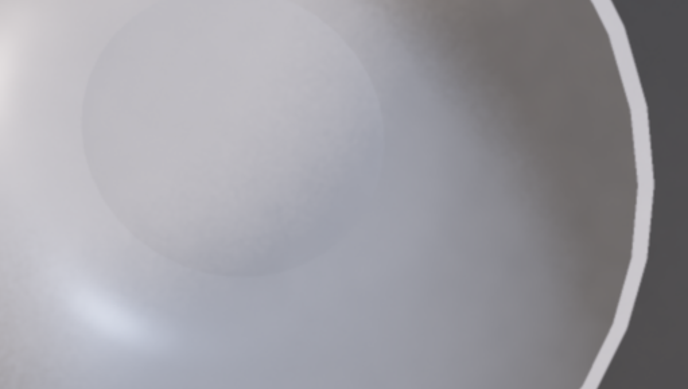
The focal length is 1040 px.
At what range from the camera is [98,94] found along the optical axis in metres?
0.253

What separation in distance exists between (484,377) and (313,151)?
0.224ft

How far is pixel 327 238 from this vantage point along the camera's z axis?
26.2 cm

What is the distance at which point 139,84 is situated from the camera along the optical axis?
251 millimetres

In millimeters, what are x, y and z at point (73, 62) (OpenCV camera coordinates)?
(-63, -31, 249)

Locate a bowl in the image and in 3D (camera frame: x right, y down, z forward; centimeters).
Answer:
[229, 220], at (-2.9, 0.6, 26.2)

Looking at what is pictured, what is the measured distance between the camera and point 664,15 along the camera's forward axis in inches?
9.55

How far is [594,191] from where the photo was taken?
213 mm

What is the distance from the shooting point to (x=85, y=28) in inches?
9.69

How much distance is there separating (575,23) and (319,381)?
4.48 inches

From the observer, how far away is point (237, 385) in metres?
0.265

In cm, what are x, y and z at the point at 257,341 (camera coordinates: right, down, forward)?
(-2.2, 3.8, 26.8)

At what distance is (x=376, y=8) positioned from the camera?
0.240 meters
